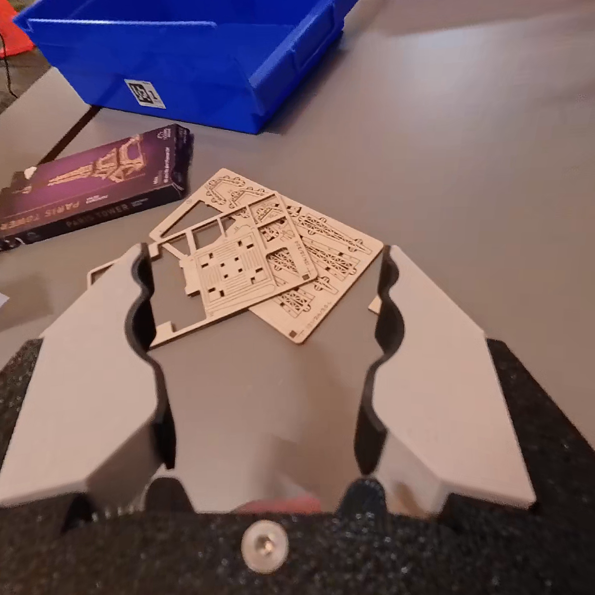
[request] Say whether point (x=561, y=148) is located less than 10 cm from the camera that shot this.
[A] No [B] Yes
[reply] A
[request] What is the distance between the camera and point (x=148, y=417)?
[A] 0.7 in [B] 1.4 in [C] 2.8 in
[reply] C
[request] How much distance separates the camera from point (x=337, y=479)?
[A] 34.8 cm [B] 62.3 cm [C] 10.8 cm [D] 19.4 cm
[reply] D
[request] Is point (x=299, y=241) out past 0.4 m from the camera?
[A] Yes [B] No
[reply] B
